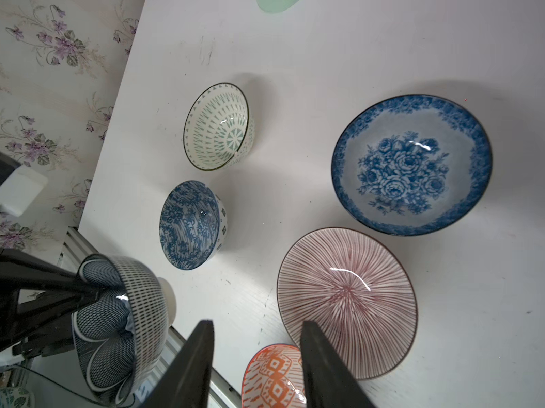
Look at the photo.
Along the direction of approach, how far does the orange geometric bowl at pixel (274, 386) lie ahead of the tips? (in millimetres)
Projected onto the approach axis, the distance from the fingertips to the orange geometric bowl at pixel (274, 386) comes to 87 millimetres.

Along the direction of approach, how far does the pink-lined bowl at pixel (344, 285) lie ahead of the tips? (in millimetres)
Projected onto the approach axis, the distance from the fingertips to the pink-lined bowl at pixel (344, 285) comes to 114 millimetres.

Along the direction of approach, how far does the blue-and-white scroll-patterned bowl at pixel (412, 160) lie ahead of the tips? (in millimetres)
Projected onto the approach axis, the distance from the fingertips to the blue-and-white scroll-patterned bowl at pixel (412, 160) comes to 166 millimetres.

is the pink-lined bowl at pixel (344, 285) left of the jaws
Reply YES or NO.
NO

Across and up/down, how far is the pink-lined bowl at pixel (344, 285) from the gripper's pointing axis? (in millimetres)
Aligning the claw with the pink-lined bowl at pixel (344, 285) in gripper coordinates takes 94 millimetres right and 88 millimetres down.

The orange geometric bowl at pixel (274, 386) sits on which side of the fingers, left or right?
Horizontally, the orange geometric bowl at pixel (274, 386) is offset from the gripper to the right.

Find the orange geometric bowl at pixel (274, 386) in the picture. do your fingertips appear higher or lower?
In the picture, the fingertips appear higher than the orange geometric bowl at pixel (274, 386).

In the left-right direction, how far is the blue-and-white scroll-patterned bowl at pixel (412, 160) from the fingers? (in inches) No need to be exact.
Measured sideways from the fingers, the position of the blue-and-white scroll-patterned bowl at pixel (412, 160) is 6 inches right.

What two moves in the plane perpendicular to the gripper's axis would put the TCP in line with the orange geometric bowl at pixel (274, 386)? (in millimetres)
The sideways and vertical offset from the gripper's axis to the orange geometric bowl at pixel (274, 386) is 25 millimetres right and 209 millimetres down.

